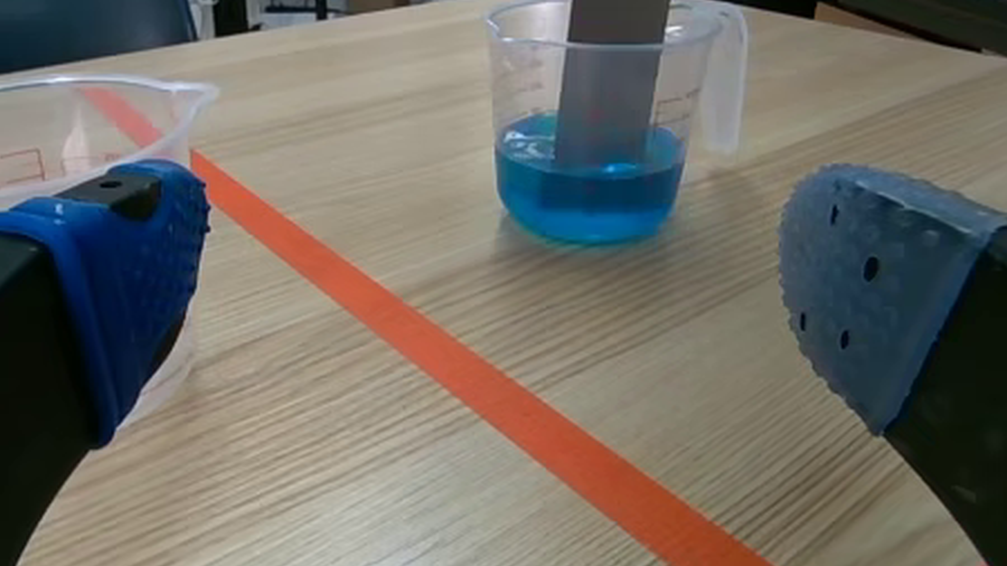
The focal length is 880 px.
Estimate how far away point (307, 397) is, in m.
0.271
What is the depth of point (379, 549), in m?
0.215
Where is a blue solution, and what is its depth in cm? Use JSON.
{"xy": [598, 204], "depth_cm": 34.7}
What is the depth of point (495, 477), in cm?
23.8
